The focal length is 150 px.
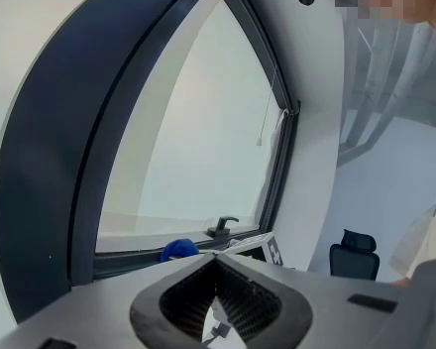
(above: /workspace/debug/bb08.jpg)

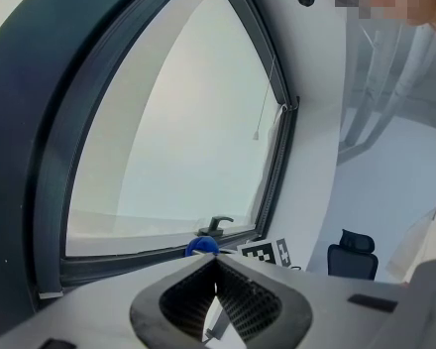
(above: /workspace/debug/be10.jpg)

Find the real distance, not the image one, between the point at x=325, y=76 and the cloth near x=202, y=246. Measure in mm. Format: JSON {"answer_mm": 923}
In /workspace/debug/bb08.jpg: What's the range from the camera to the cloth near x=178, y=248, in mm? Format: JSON {"answer_mm": 253}
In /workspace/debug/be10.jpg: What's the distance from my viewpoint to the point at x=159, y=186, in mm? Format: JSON {"answer_mm": 303}
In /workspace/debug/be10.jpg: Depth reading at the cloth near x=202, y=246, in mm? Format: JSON {"answer_mm": 304}
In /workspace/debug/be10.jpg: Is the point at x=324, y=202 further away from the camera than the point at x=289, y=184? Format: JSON {"answer": false}
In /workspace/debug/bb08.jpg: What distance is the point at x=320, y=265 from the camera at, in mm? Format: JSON {"answer_mm": 1305}
